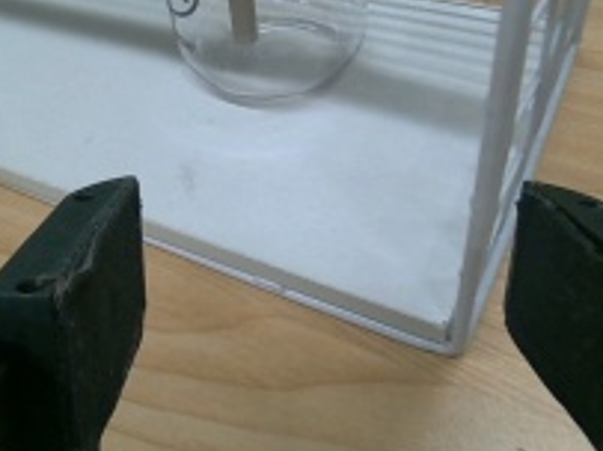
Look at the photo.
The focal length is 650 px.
distance camera to the surface at column 482, row 224	138 millimeters.
further back: the surface at column 34, row 120 or the surface at column 360, row 419	The surface at column 34, row 120.
range to the surface at column 461, row 428	171 millimeters.
